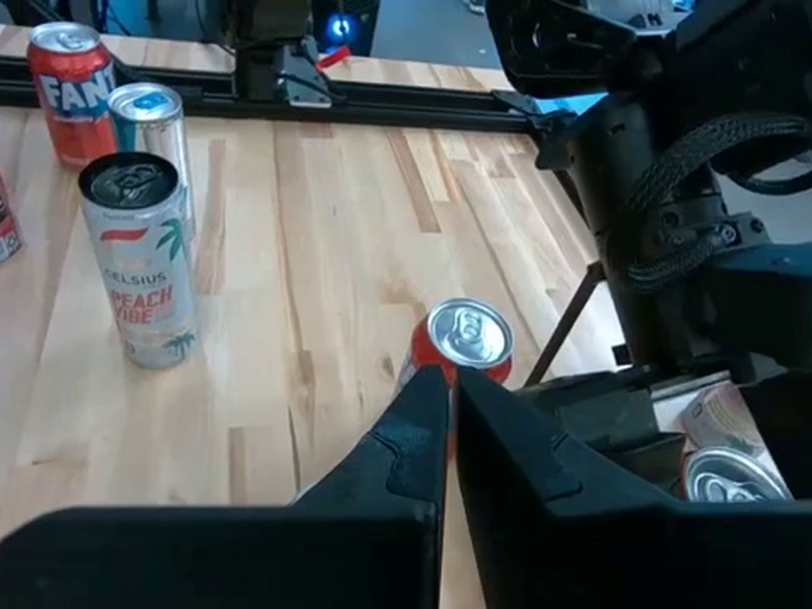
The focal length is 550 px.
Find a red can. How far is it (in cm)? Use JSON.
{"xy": [70, 65], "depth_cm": 46.9}
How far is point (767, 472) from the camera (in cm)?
25.3
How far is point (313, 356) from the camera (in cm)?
45.1
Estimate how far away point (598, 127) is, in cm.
24.1
